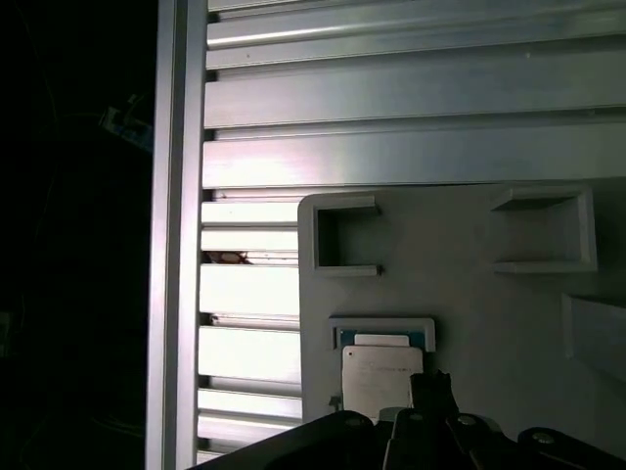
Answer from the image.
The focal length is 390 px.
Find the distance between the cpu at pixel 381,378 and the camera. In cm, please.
20.0 centimetres.
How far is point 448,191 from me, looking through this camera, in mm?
209 millimetres.
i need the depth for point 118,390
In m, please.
1.090 metres.
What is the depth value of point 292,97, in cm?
23.9 centimetres.
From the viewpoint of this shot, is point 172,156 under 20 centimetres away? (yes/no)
No.
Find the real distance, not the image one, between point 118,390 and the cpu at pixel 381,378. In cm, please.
112.0 centimetres.
